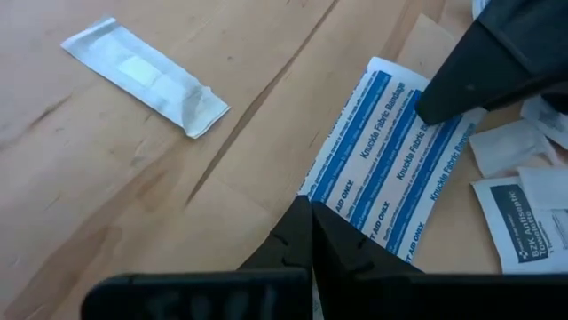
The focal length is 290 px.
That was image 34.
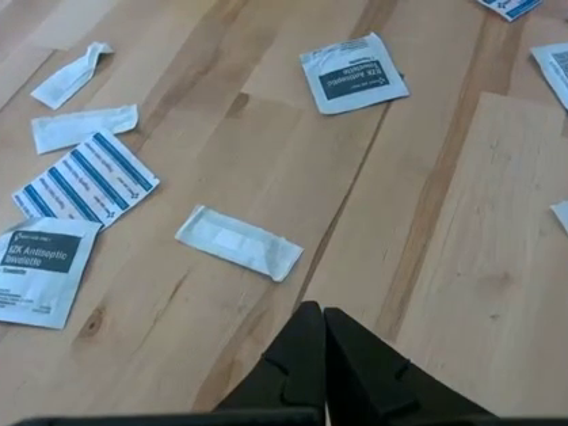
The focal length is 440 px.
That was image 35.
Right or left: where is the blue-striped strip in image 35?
Left.

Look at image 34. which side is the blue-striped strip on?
Right.

